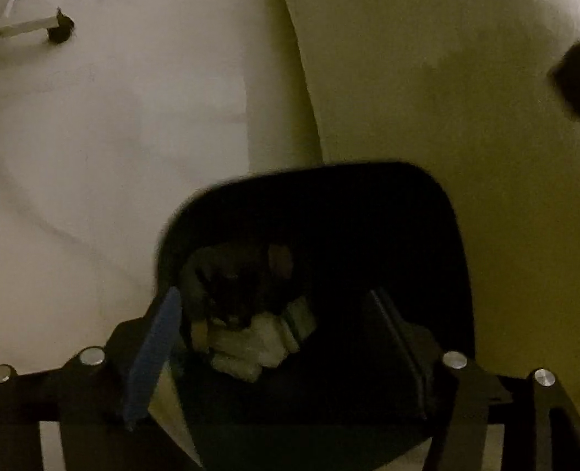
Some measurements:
Question: 40 cm: is the spot at column 512, row 269 farther than that from the camera?
A: No
B: Yes
Answer: A

Question: Compute the depth of the spot at column 121, row 107 in camera coordinates.
A: 61.3 cm
B: 42.1 cm
C: 28.9 cm
Answer: B

Question: How far off is the spot at column 13, row 247 from whoever took this picture?
A: 81.8 cm
B: 35.0 cm
C: 53.5 cm
D: 124.9 cm
Answer: B

Question: What is the depth value of the spot at column 36, row 349?
A: 145.9 cm
B: 34.8 cm
C: 71.3 cm
Answer: B

Question: What's the distance from my viewpoint to the spot at column 465, row 186?
A: 22.7 cm
B: 11.5 cm
C: 5.8 cm
Answer: A

Question: Judge whether the spot at column 480, row 161 lies more than 10 cm away from the camera.
A: No
B: Yes
Answer: B

Question: So how far is the spot at column 525, row 127 from the spot at column 121, row 107?
A: 48.5 cm
B: 97.4 cm
C: 68.7 cm
Answer: A

Question: Let me know the depth of the spot at column 525, row 127.
A: 72.9 cm
B: 35.8 cm
C: 17.6 cm
D: 8.7 cm
Answer: C

